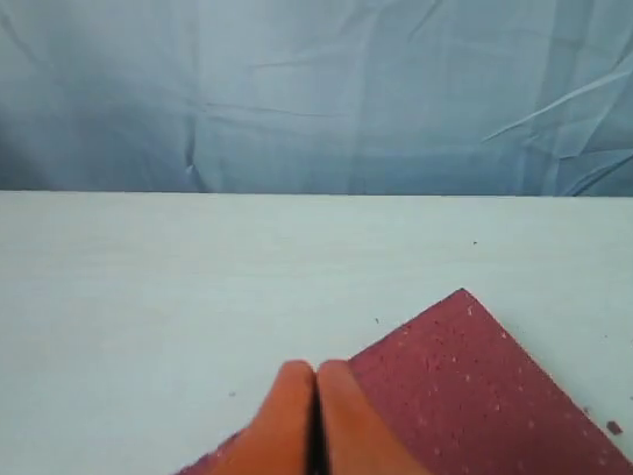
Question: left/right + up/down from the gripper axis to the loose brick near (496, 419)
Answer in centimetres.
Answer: Go 7.3 centimeters right and 7.1 centimeters down.

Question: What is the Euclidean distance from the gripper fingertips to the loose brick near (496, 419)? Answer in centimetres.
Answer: About 13.8 centimeters from the loose brick near (496, 419).

